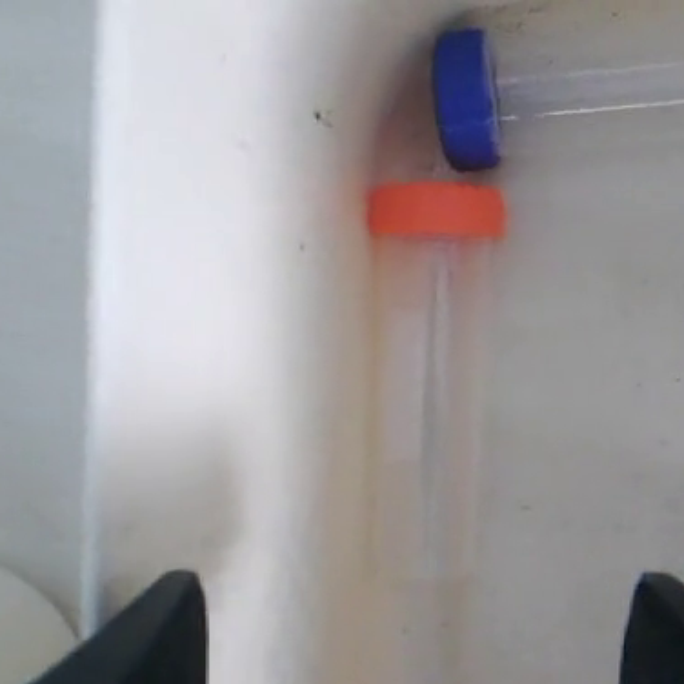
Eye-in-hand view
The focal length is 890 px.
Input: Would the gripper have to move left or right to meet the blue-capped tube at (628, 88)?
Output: Right
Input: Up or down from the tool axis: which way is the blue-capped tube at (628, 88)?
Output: Up
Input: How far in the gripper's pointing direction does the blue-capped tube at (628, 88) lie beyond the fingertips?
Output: 14.8 cm
